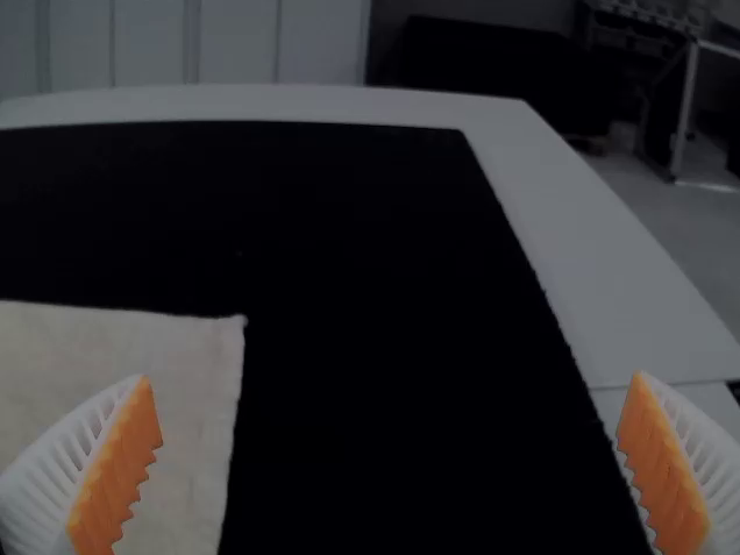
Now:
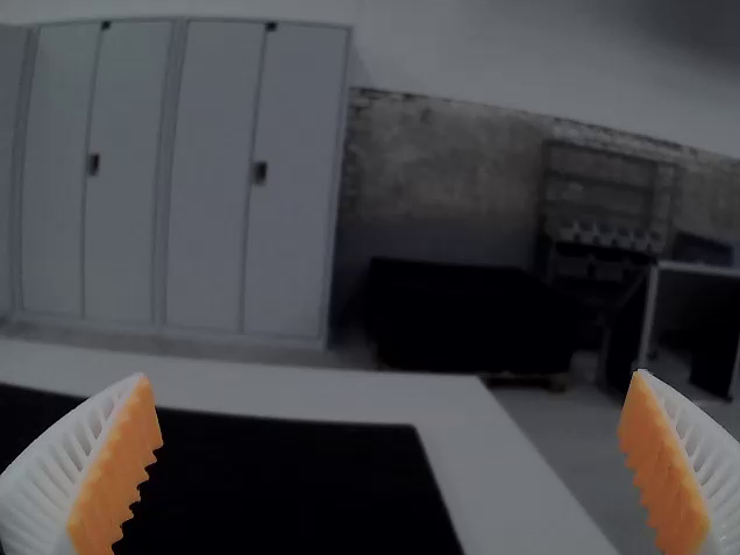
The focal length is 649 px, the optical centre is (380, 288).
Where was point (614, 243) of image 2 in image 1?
[653, 20]
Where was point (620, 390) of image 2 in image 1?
[659, 164]
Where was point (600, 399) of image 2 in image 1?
[641, 168]
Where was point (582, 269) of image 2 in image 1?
[621, 40]
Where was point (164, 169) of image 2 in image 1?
out of view
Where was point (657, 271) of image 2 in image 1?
[697, 49]
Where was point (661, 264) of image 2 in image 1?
[700, 43]
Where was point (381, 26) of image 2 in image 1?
out of view
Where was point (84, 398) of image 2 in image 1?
[107, 122]
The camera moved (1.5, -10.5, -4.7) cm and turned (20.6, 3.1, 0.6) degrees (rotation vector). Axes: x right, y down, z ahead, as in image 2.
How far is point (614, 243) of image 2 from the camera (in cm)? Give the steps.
In image 1: (653, 20)
Lens distortion: too large to triangulate
Depth: about 374.4 cm
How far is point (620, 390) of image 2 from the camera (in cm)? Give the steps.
In image 1: (659, 164)
Lens distortion: too large to triangulate
Depth: about 318.7 cm
